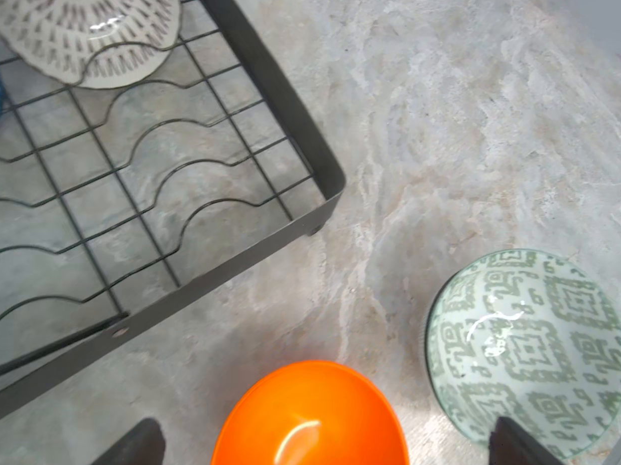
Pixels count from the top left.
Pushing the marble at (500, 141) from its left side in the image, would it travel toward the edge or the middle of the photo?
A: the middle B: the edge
B
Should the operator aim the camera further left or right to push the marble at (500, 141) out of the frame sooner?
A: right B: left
B
